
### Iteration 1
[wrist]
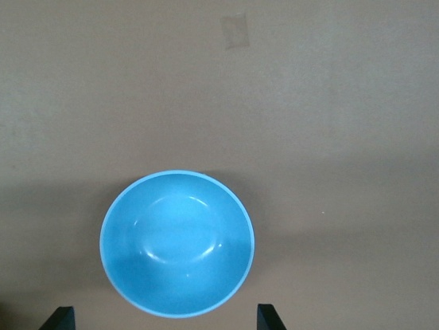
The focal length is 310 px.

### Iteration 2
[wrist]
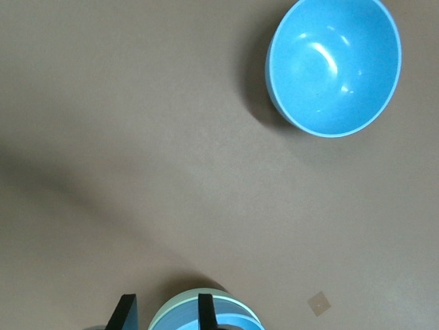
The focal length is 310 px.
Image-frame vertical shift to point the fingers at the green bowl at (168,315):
Down.
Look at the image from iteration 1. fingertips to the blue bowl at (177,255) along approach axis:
0.154 metres.
